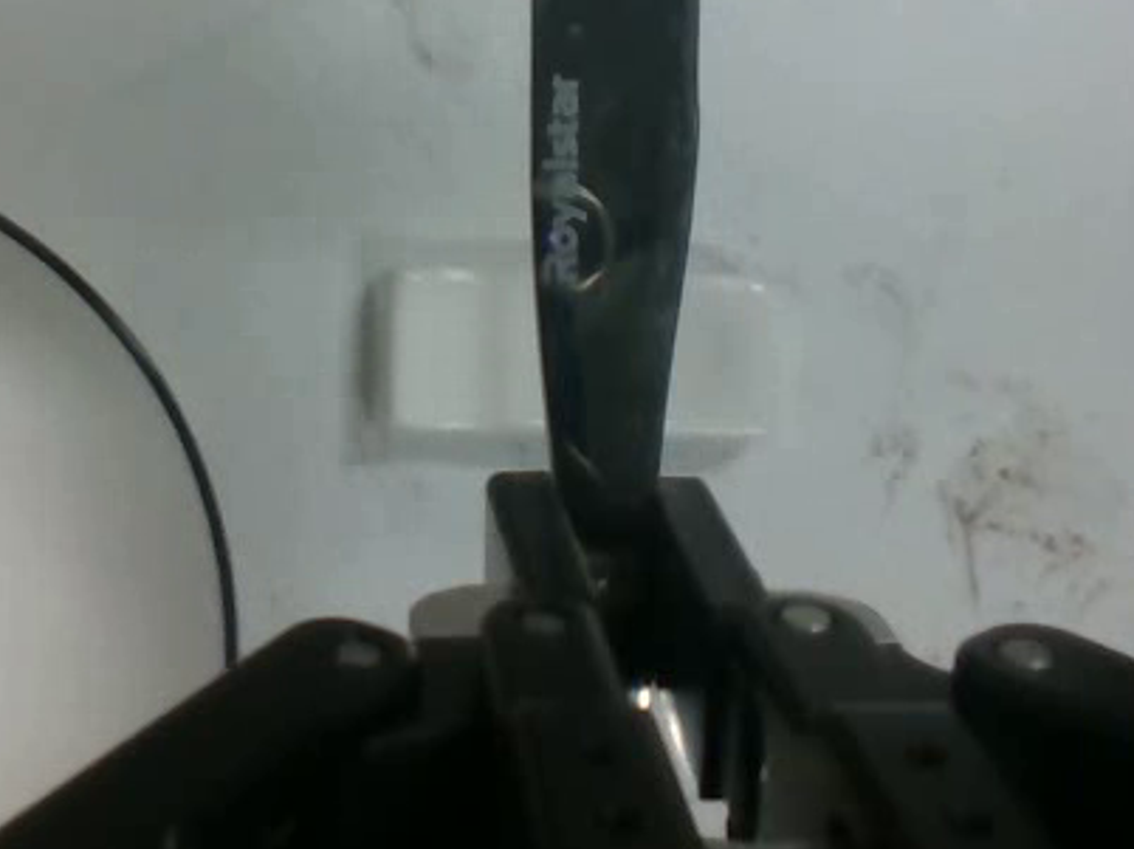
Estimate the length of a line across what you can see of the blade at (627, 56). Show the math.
Real span ≈ 1.6 cm
Endpoints: (534, 56), (695, 56)
Span in pixels = 695 − 534 = 161 px
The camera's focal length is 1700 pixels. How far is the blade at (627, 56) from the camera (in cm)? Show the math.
Depth = focal length × real span ÷ span in pixels = 1700 × 1.6 ÷ 161 = 16.9 cm
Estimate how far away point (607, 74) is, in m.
0.17
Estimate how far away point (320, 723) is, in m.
0.12
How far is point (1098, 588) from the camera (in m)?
0.32
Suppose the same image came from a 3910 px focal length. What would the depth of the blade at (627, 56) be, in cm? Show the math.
Depth = focal length × real span ÷ span in pixels = 3910 × 1.6 ÷ 161 = 38.9 cm
